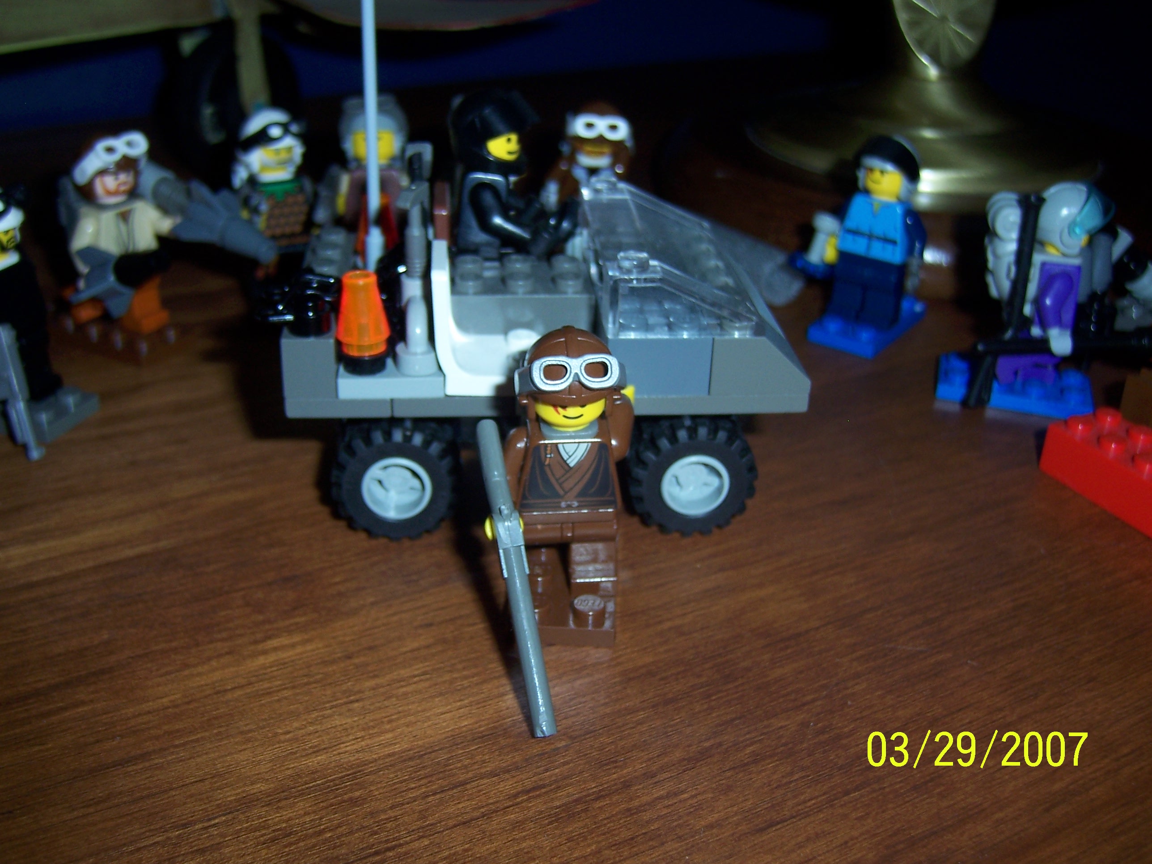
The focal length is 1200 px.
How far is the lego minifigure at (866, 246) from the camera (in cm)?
27.1
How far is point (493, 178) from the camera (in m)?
0.196
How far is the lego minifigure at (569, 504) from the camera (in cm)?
17.3
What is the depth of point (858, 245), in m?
0.260
